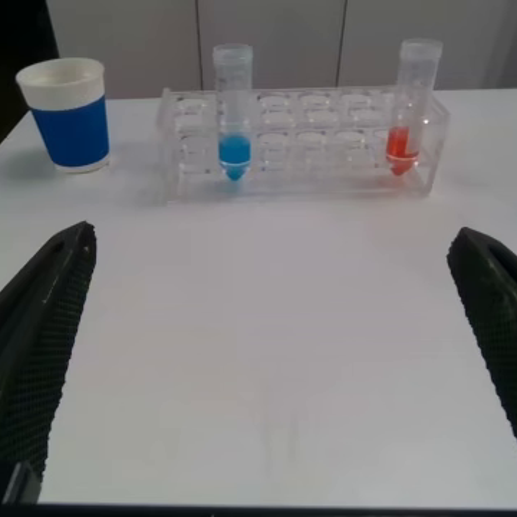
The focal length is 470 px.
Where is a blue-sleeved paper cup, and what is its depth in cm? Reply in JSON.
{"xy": [69, 102], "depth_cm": 41.1}
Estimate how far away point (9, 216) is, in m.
0.412
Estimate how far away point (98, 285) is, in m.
0.339
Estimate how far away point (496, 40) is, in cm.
103.0
